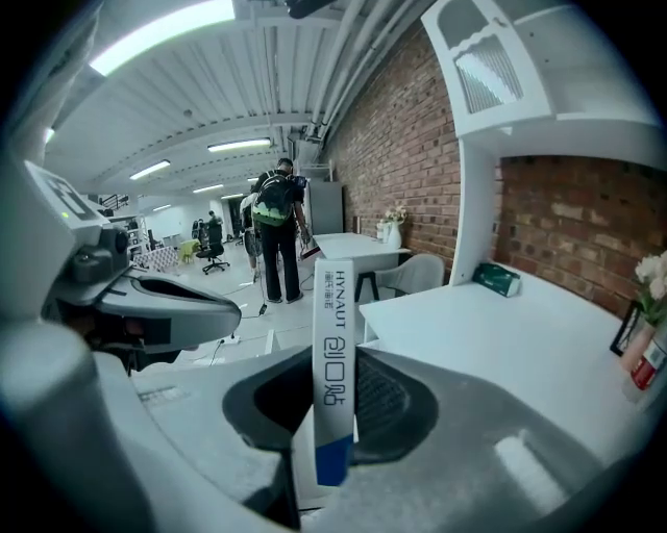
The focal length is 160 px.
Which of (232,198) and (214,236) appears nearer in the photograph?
(214,236)

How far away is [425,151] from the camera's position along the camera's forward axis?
2.553 feet

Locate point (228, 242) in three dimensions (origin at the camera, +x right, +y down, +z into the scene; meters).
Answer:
(-3.451, -0.816, 4.649)

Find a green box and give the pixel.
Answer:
(501,278)

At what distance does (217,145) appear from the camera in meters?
2.10

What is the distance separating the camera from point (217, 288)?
228.4 cm

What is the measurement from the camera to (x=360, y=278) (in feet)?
3.29

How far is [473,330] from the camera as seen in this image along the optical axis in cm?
28.7

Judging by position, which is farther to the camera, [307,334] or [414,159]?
[307,334]

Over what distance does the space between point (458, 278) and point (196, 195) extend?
20.865ft

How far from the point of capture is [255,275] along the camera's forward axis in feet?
8.94

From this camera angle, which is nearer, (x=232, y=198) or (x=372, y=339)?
(x=372, y=339)

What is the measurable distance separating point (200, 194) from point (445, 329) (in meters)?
6.27

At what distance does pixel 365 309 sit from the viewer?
0.42m

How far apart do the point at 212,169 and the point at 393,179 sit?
4.99 meters

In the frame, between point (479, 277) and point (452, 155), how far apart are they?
653mm

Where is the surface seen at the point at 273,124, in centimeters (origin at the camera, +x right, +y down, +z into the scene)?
(-100.6, -241.4, 203.9)

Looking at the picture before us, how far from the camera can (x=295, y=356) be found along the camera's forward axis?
0.265 feet
